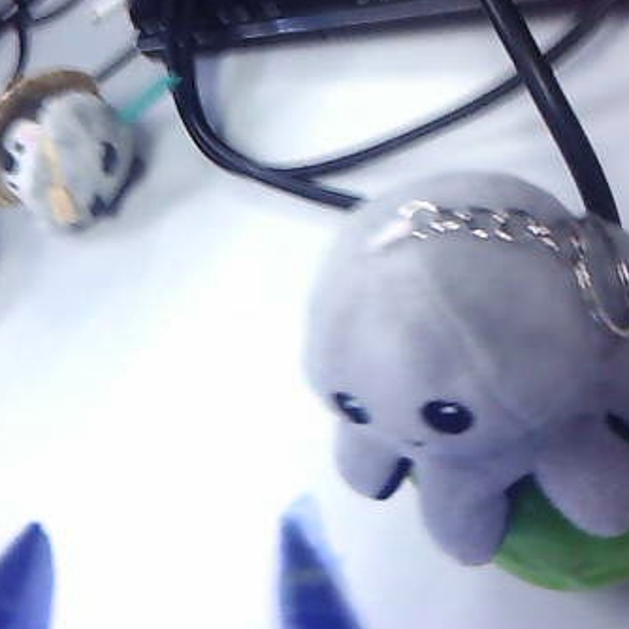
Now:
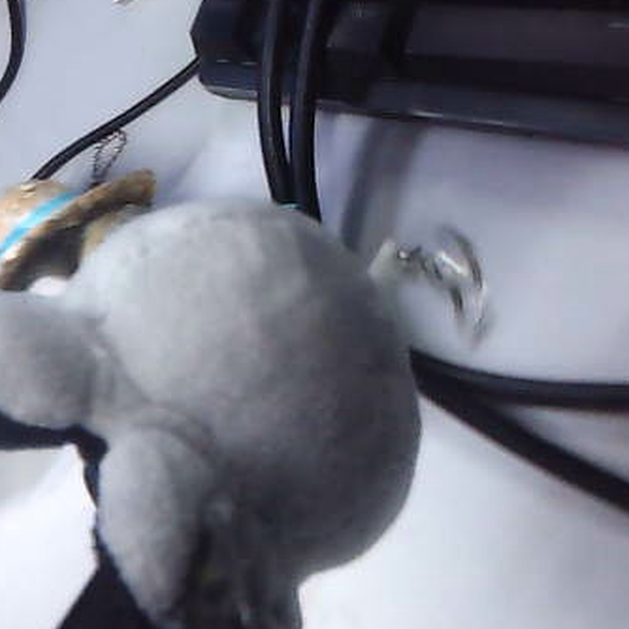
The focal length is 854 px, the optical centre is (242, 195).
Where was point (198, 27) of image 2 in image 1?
[135, 6]
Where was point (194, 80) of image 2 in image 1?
[138, 55]
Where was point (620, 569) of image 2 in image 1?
hidden
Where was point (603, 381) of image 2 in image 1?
[357, 158]
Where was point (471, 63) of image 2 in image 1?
out of view
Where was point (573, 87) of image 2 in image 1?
out of view
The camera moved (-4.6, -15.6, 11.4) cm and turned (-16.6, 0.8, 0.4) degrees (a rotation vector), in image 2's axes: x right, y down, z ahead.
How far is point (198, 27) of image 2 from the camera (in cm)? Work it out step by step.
Match in image 1: (135, 6)
Lens distortion: small
With the camera's turn undone = (135, 6) rotated by (16.6, -0.8, -0.4) degrees = (107, -280)
Shift in y = -280 − 27 = -307 px
Pixels from centre = -280 − 195 = -475 px
Depth = (focal length × move down − pixels from centre × move ahead) ÷ shift = (854 × (-15.6) − (-475) × 11.4) ÷ (-307) = (-13322.4 − (-5415)) ÷ (-307) = -7907.4 ÷ (-307) = 25.8 cm
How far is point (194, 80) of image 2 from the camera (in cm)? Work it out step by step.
Match in image 1: (138, 55)
Lens distortion: small
With the camera's turn undone = (138, 55) rotated by (16.6, -0.8, -0.4) degrees = (113, -220)
Shift in y = -220 − 80 = -300 px
Pixels from centre = -220 − 195 = -415 px
Depth = (focal length × move down − pixels from centre × move ahead) ÷ shift = (854 × (-15.6) − (-415) × 11.4) ÷ (-300) = (-13322.4 − (-4731)) ÷ (-300) = -8591.4 ÷ (-300) = 28.6 cm
